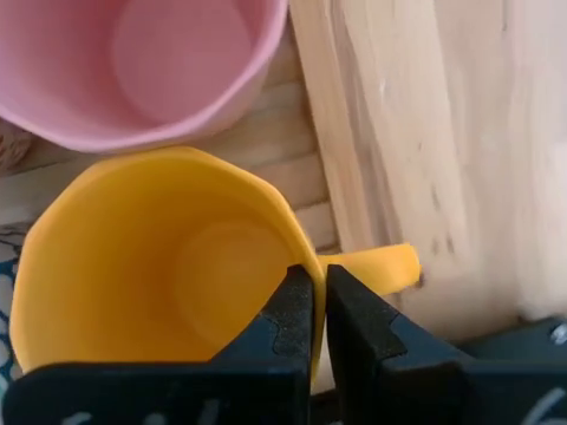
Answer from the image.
> In terms of distance from the camera, does the pink mug @ [111, 65] exceed pixel [154, 193]?
Yep.
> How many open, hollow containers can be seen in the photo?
Two
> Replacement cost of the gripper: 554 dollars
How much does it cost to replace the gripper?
554 dollars
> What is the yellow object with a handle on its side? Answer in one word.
Mug
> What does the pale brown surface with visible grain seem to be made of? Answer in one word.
Wood
> Which lies at a shorter distance from the camera: pixel [560, 354] or pixel [141, 106]?
Pretty sure it's pixel [141, 106].
> Is the separation between pixel [65, 335] and the camera under 40 mm?
Nope.
